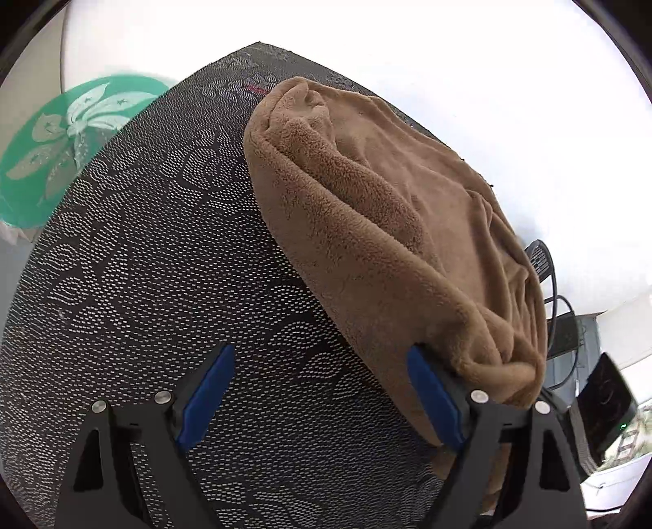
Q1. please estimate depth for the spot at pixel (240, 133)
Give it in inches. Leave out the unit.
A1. 8

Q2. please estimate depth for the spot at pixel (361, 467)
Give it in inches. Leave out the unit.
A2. 5

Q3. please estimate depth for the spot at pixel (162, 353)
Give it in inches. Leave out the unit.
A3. 4

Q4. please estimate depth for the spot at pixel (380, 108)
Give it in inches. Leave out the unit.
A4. 12

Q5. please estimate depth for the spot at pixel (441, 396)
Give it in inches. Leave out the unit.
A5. 3

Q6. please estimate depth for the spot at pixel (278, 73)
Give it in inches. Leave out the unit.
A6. 11

